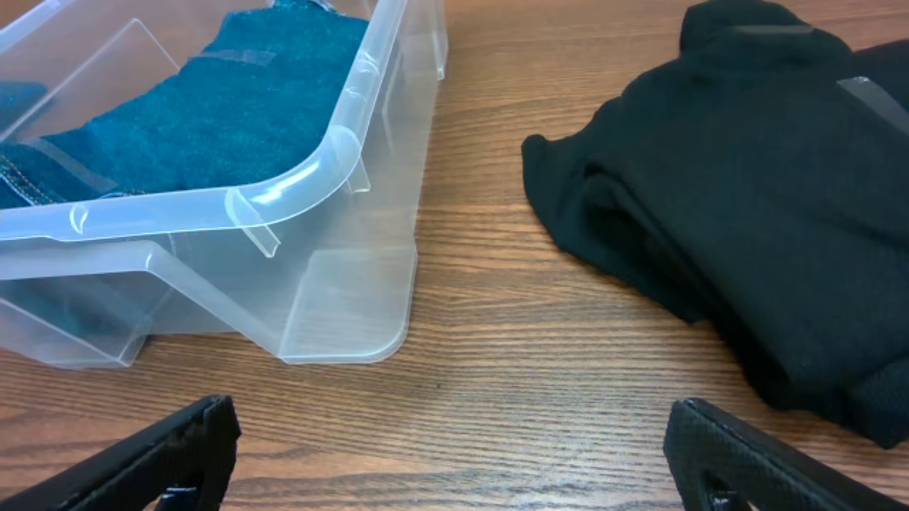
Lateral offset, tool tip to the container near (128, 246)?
11.2 cm left
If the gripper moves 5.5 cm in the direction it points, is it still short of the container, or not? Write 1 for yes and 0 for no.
1
